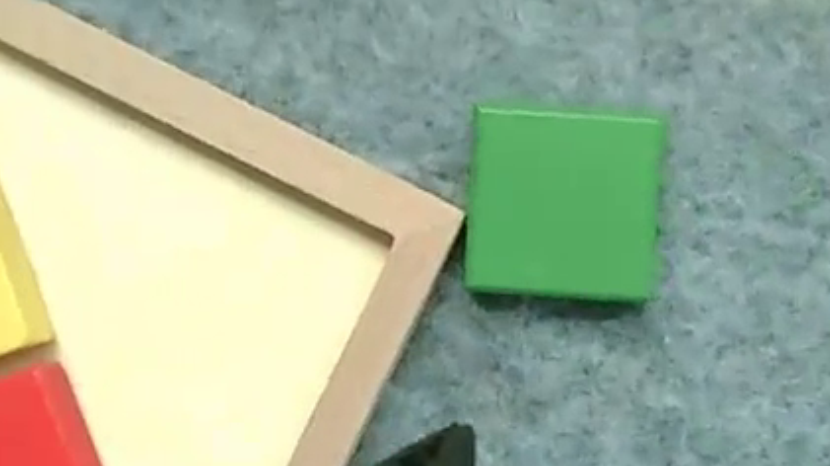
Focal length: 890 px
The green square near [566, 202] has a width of four centimetres.
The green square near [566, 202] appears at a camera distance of sixteen centimetres.
